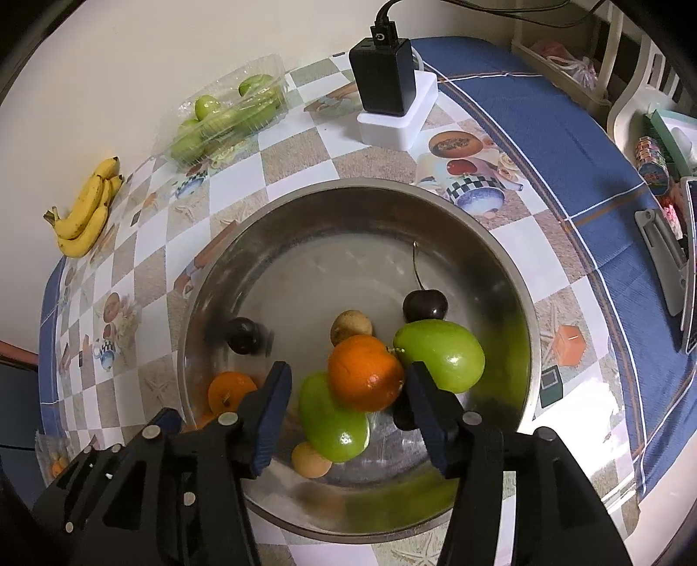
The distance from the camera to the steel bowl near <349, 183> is 17 cm.
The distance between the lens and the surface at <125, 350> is 23 cm.
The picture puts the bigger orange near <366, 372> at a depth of 12 cm.
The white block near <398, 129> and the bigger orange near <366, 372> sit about 19 cm from each other.
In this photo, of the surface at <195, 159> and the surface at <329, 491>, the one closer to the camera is the surface at <329, 491>.
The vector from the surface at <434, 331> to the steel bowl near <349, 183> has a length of 11 cm.
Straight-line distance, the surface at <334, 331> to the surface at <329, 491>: 11 cm.
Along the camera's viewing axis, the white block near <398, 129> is 19 cm out.
